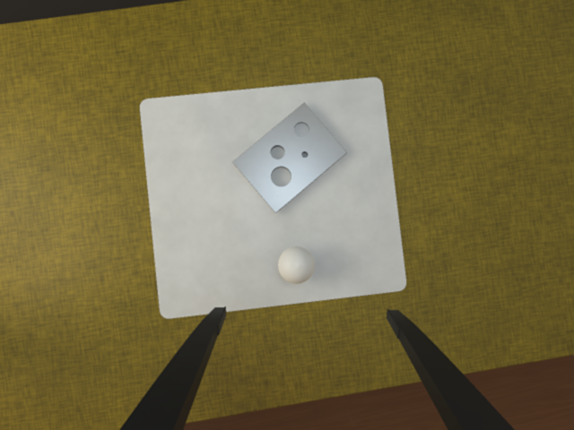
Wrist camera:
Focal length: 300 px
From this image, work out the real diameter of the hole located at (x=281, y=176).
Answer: 2.5 cm
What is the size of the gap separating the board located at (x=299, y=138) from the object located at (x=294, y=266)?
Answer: 4.5 cm
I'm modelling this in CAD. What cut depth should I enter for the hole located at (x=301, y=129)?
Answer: 0.4 cm
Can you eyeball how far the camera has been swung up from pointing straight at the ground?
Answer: 2 degrees
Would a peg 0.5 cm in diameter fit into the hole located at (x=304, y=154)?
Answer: yep
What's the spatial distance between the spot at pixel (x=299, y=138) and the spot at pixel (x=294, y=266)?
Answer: 15.5 cm
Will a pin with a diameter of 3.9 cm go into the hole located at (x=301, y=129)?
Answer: nope
